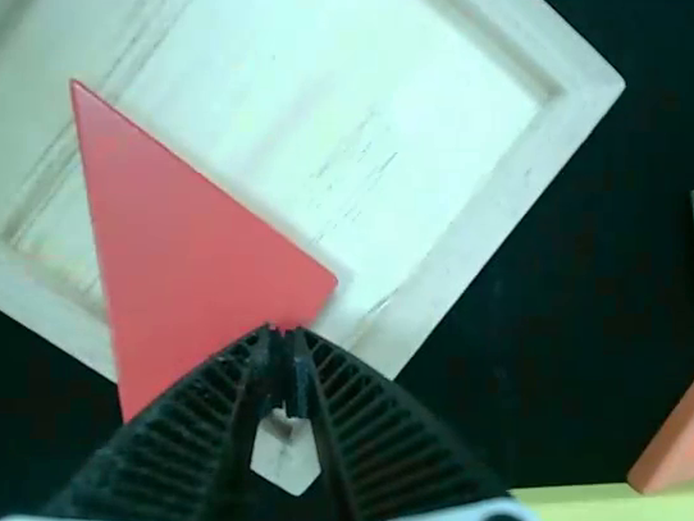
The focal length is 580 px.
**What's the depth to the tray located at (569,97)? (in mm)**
135 mm

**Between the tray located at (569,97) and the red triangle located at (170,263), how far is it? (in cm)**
9.8 cm

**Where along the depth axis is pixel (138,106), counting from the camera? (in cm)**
12.6 cm

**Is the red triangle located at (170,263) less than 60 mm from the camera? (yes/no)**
No

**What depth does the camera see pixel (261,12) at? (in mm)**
127 mm

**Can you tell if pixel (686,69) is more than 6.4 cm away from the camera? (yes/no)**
Yes

